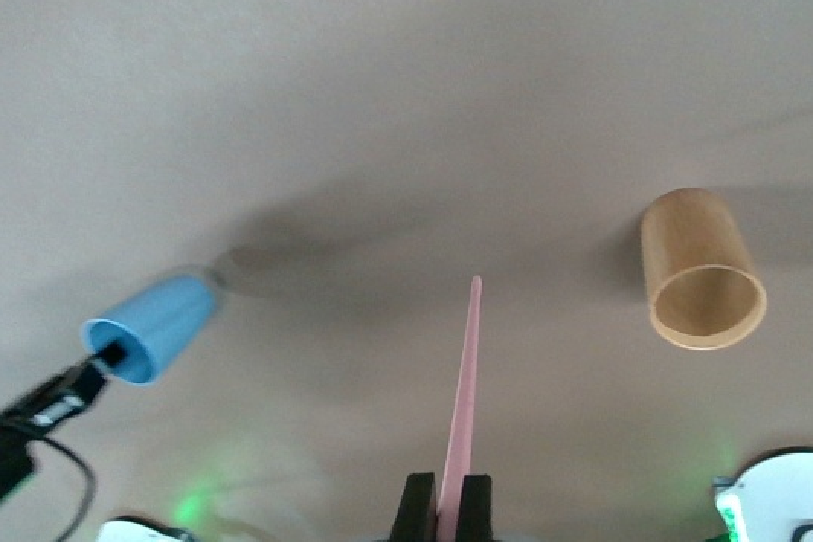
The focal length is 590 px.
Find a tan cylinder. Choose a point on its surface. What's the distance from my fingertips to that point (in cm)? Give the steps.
Where the fingertips would meet: at (449, 502), depth: about 16.4 cm
Tan cylinder: at (706, 293), depth: about 49.4 cm
Forward = object depth - fingertip depth = 49.4 - 16.4 = 33.0 cm
Right of the fingertips: about 19.4 cm
Down from the fingertips: about -5.5 cm
Distance = sqrt(forward^2 + right^2 + down^2) = sqrt(33.0^2 + 19.4^2 + (-5.5)^2) = 38.7 cm
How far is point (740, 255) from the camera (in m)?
0.437
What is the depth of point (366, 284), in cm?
63.7
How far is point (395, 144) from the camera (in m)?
0.539
